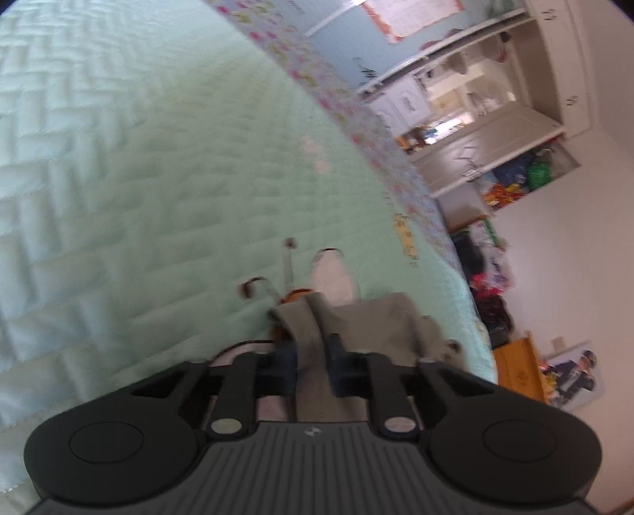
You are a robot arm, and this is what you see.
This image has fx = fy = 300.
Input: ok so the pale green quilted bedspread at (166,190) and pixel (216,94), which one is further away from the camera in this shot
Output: Pixel (216,94)
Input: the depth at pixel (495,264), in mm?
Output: 1850 mm
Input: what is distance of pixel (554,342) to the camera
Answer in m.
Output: 1.445 m
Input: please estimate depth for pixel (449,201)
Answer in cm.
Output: 248.4 cm
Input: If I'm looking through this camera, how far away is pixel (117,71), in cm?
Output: 12.0 cm
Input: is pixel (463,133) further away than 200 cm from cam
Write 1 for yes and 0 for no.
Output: 1
